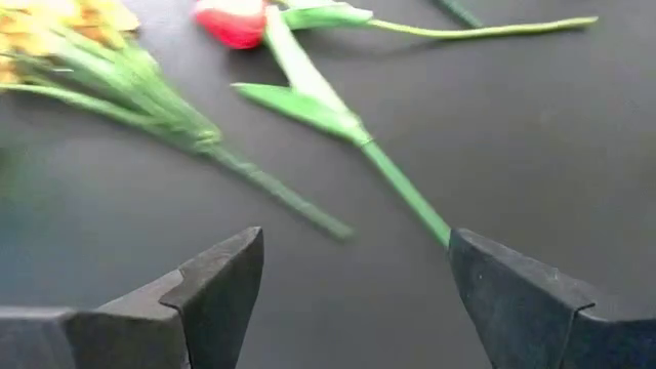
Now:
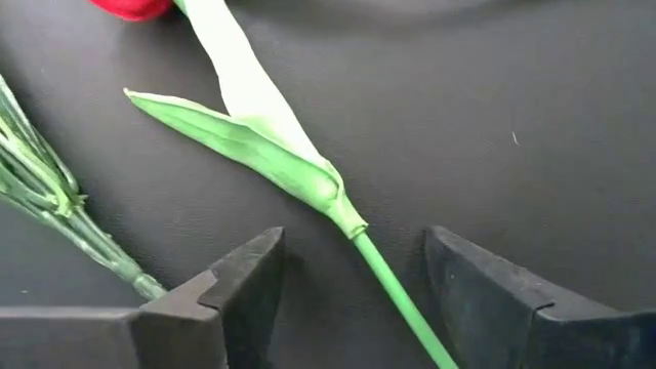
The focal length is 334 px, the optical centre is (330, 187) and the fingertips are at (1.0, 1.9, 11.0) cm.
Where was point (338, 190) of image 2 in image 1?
[356, 122]
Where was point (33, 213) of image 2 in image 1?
[188, 143]
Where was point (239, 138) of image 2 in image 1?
[299, 104]
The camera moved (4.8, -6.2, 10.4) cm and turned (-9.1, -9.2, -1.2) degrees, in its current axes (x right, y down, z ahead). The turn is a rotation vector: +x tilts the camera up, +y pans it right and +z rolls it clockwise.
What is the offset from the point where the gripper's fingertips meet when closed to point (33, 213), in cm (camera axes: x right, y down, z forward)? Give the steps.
In image 1: (188, 143)
Lens distortion: small
With the camera's turn undone = (188, 143) rotated by (9.1, 9.2, 1.2) degrees = (246, 89)
Disparity in x = 246 - 33 = 213 px
Pixels from centre = 246 - 330 = -84 px
Depth = (focal length * move right - pixels from centre * move ahead) / disparity = (334 * 4.8 - (-84) * 10.4) / 213 = (1603.2 - (-873.6)) / 213 = 2476.8 / 213 = 11.6 cm
Right of the camera ~ -10.5 cm
Down from the camera ~ 0.9 cm
Offset = (right, down, depth) - fingertips = (-10.5, 0.9, 11.6) - (1.0, 1.9, 11.0) = (-11.5, -1.0, 0.6) cm
Between the fingers? no
